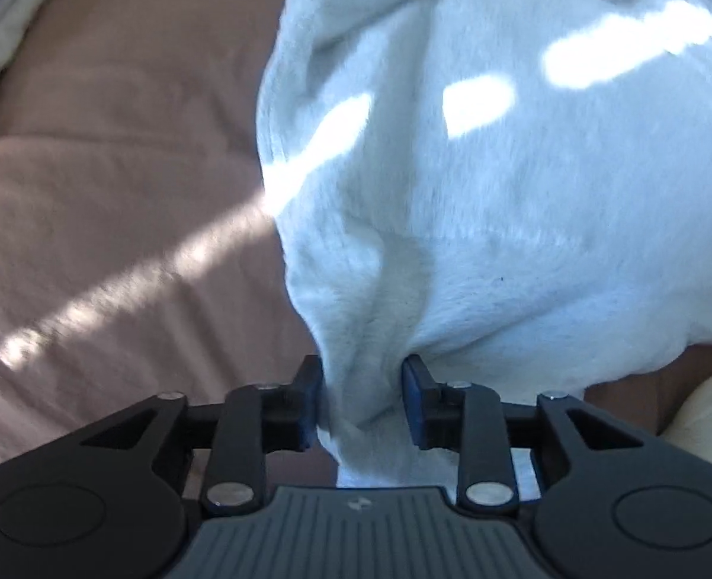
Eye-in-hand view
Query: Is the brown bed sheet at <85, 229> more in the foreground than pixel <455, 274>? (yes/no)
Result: no
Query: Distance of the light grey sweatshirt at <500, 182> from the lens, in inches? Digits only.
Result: 7
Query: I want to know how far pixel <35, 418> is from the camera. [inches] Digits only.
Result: 6
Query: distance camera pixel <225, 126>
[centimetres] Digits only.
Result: 21
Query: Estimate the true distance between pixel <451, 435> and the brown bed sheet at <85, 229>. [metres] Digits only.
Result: 0.19
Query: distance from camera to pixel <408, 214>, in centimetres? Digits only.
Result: 17
